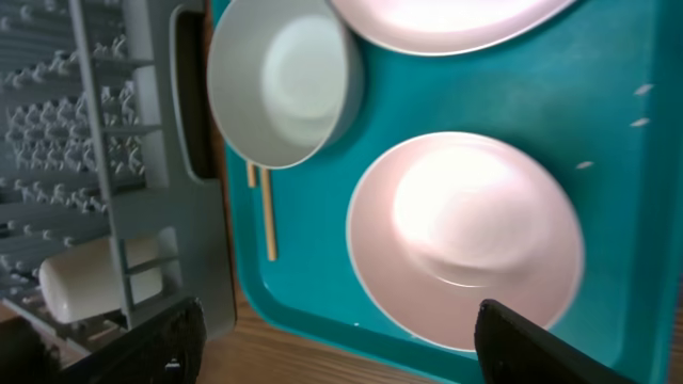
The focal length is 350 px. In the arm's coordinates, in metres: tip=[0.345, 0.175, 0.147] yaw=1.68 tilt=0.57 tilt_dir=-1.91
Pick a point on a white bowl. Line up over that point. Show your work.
White bowl: at (285, 69)
Spot straight below the gripper: (455, 208)
Gap right in the picture ≈ -0.137 m
Gap up in the picture ≈ 0.093 m
Picture right, in the arm's axes = (cos(yaw), sin(yaw)) = (cos(1.68), sin(1.68)) = (-0.109, 0.994)
Picture up, in the arm's axes = (-sin(yaw), cos(yaw)) = (-0.994, -0.109)
Move = gap right × picture right + gap up × picture up = -0.137 × (-0.109, 0.994) + 0.093 × (-0.994, -0.109) = (-0.078, -0.146) m
Goal = tip + move = (0.345, 0.175) + (-0.078, -0.146) = (0.267, 0.029) m
Distance to move = √((-0.078)² + (-0.146)²) = 0.166 m
Already lined up (within 0.02 m)? 0.166 ≥ 0.02, so no
